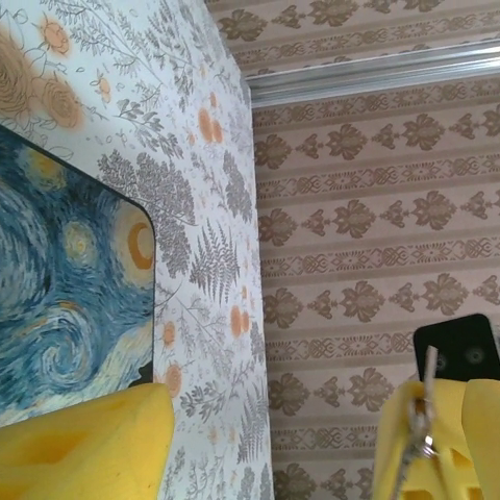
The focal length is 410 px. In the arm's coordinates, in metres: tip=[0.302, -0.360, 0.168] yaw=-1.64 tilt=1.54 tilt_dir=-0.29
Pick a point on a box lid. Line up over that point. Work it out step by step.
Box lid: pixel (47, 261)
Spot straight below the gripper: (19, 425)
Gap right in the picture ~ -0.024 m, ignoring height (the point only appears right of the landing spot because of the viewpoint)
Gap up in the picture ~ 0.037 m
Picture right, in the arm's axes = (cos(yaw), sin(yaw)) = (cos(-1.64), sin(-1.64)) = (-0.069, -0.998)
Picture up, in the arm's axes = (-sin(yaw), cos(yaw)) = (0.998, -0.069)
Move = gap right * picture right + gap up * picture up = -0.024 * (-0.069, -0.998) + 0.037 * (0.998, -0.069) = (0.039, 0.021) m
Target = tip + move = (0.302, -0.360) + (0.039, 0.021) = (0.341, -0.339) m
Distance to move = sqrt(0.039**2 + 0.021**2) = 0.044 m
Lined up before the move (within 0.02 m)? 0.044 >= 0.02, so no
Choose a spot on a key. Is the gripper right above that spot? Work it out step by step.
Key: pixel (424, 400)
Spot straight below the gripper: (19, 425)
Gap right in the picture ~ 0.019 m
Gap up in the picture ~ 0.008 m
Picture right, in the arm's axes = (cos(yaw), sin(yaw)) = (cos(-1.64), sin(-1.64)) = (-0.069, -0.998)
Picture up, in the arm's axes = (-sin(yaw), cos(yaw)) = (0.998, -0.069)
Move = gap right * picture right + gap up * picture up = 0.019 * (-0.069, -0.998) + 0.008 * (0.998, -0.069) = (0.007, -0.020) m
Target = tip + move = (0.302, -0.360) + (0.007, -0.020) = (0.309, -0.380) m
Distance to move = sqrt(0.007**2 + (-0.020)**2) = 0.021 m
Lined up (within 0.02 m)? 0.021 >= 0.02, so no
